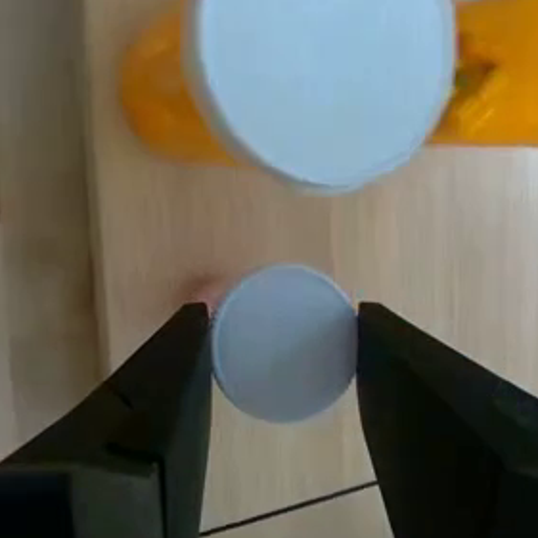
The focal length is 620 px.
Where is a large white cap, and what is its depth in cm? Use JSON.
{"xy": [286, 313], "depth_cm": 9.9}
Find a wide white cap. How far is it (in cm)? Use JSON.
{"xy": [320, 23], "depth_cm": 8.9}
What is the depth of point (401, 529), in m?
0.084
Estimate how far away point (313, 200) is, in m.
0.171
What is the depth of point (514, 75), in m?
0.139
